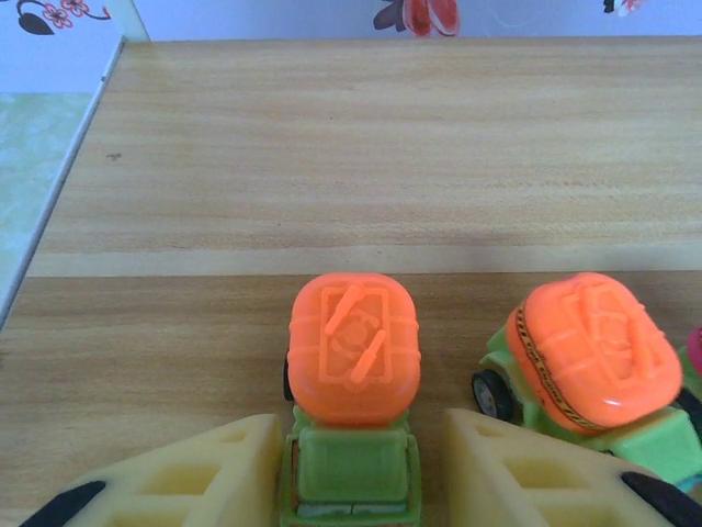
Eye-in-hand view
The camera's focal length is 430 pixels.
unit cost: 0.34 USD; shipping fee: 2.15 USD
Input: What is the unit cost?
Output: 0.34 USD
Input: Distance from camera: which is greater, the surface at column 249, row 406 or the orange-topped toy at column 353, row 346? Answer in JSON.
Output: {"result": "surface at column 249, row 406"}
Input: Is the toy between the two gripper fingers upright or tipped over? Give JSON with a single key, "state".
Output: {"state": "upright"}
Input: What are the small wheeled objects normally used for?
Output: Playing with, as toys
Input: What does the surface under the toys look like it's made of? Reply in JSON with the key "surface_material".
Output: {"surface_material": "wood"}
